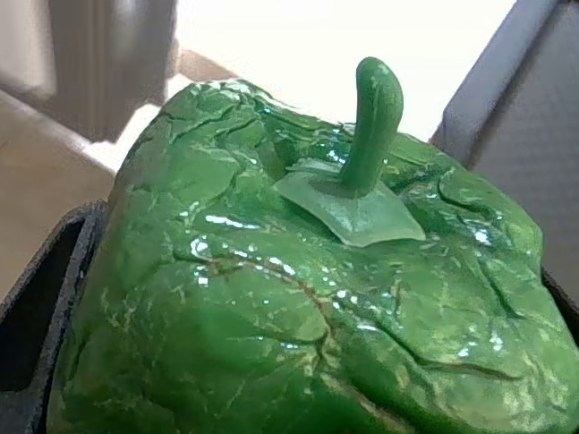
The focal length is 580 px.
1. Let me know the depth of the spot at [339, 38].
about 45.6 cm
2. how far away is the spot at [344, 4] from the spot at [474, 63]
about 11.9 cm
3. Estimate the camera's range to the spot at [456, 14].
about 45.5 cm
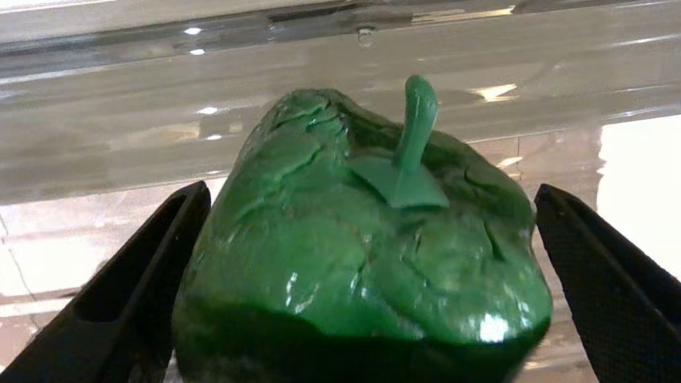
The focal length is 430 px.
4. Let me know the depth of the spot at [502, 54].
about 20.7 cm
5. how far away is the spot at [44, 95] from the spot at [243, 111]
about 9.3 cm
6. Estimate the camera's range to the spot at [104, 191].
about 21.0 cm
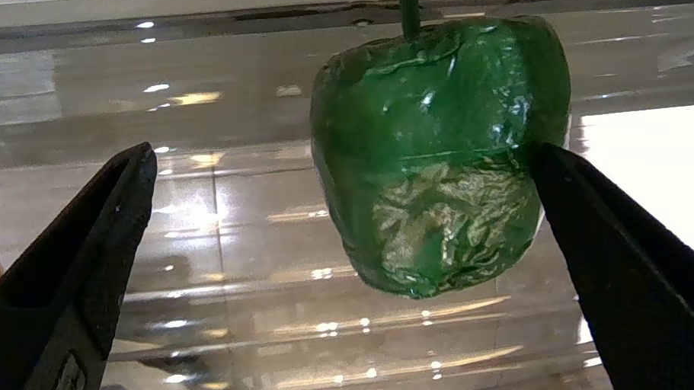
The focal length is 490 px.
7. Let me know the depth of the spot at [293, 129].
about 24.3 cm
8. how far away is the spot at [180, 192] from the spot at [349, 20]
about 11.6 cm
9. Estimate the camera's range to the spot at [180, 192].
about 23.7 cm
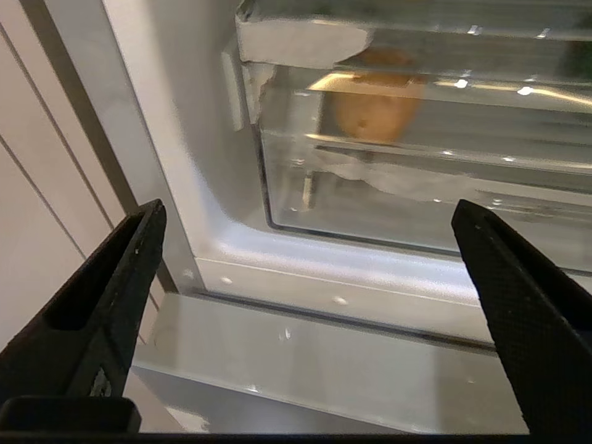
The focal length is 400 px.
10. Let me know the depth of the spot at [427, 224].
about 25.5 cm
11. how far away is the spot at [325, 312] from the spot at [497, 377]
about 12.0 cm
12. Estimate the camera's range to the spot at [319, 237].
about 26.9 cm
